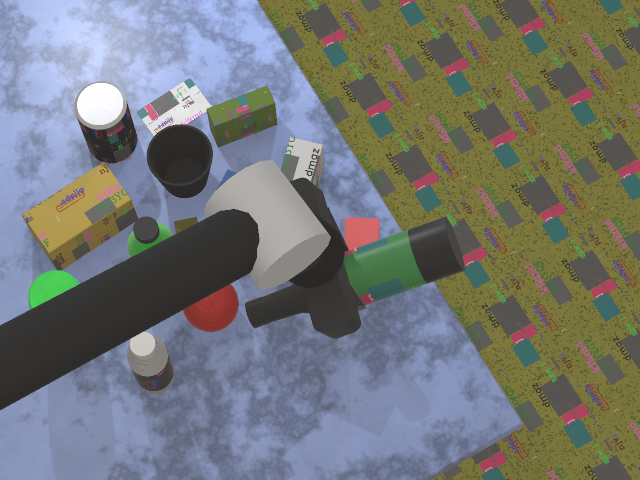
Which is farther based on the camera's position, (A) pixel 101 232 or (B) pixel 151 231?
(A) pixel 101 232

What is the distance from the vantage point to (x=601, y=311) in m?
3.118

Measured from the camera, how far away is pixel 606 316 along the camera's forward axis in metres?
3.115

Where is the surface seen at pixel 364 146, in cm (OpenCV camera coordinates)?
(8.6, -18.0, 323.5)

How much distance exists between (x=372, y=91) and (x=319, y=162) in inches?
45.37

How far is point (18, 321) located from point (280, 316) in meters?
0.465

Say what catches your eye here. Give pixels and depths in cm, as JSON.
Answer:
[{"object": "card", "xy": [174, 107], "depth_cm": 223.1}]

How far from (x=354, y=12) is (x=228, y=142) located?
118.2 cm

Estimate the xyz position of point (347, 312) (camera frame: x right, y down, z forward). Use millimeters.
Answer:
(26, 69, 1604)

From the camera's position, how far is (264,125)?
86.84 inches

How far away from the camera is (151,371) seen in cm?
200.5

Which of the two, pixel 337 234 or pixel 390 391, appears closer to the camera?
pixel 337 234

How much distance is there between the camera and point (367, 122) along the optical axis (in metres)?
3.251

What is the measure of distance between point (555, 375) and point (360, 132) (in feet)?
1.969

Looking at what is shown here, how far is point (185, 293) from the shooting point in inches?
55.76

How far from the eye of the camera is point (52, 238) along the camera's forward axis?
2092 millimetres

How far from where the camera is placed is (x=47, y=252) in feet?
6.886
